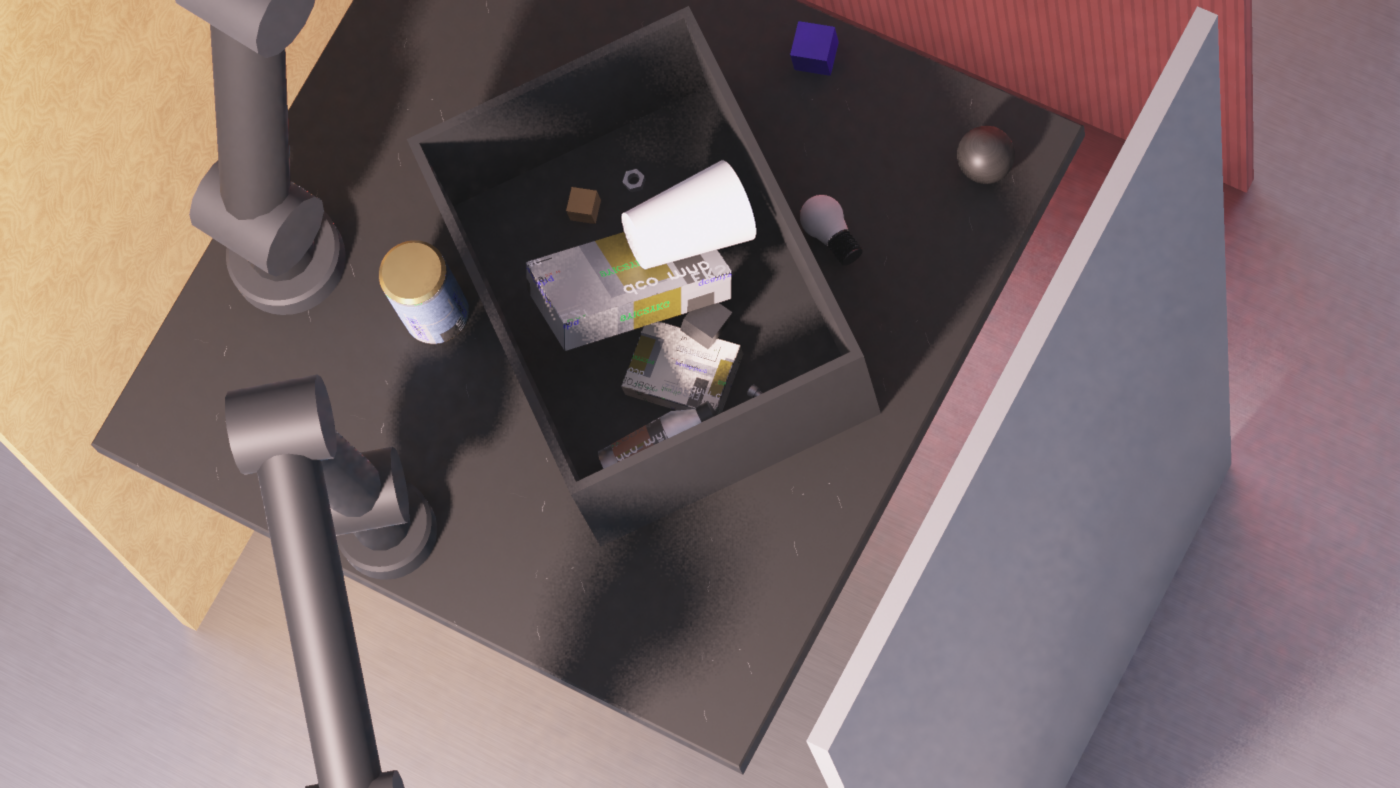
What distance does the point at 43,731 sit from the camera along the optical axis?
4762 millimetres

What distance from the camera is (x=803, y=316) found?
12.465 feet

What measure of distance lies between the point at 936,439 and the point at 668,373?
3.308 ft

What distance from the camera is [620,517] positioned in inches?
145.92

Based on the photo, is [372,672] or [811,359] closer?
[811,359]

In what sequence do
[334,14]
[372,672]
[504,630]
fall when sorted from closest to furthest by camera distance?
[504,630], [334,14], [372,672]

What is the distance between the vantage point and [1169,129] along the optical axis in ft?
11.339

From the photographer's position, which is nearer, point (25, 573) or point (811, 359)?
point (811, 359)

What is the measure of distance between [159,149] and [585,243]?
1.725ft

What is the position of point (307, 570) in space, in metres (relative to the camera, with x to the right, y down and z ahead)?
(-0.335, 0.151, 3.321)

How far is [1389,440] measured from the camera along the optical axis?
4.645m

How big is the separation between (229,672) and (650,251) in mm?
1282

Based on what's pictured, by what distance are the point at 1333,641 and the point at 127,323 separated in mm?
1461

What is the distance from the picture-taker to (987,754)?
3986mm

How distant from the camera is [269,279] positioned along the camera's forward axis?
12.648 feet

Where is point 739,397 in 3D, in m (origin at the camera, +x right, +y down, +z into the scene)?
(0.038, 0.003, 3.782)

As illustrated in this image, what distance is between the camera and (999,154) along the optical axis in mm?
3774
